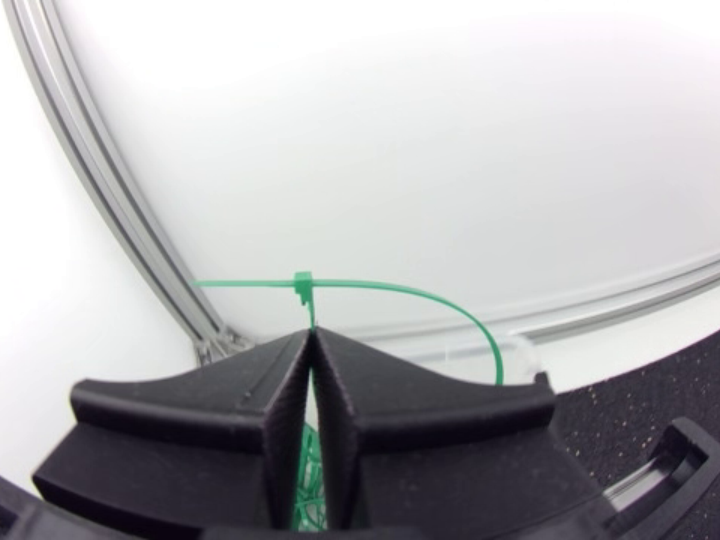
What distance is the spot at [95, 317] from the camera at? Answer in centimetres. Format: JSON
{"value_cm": 28.0}
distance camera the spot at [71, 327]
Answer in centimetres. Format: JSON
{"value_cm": 24.6}
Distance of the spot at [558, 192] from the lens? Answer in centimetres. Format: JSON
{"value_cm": 31.6}
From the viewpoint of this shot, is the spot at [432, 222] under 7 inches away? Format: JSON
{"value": false}
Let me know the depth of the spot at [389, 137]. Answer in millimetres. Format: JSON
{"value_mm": 290}
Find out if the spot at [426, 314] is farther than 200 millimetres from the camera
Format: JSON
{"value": true}
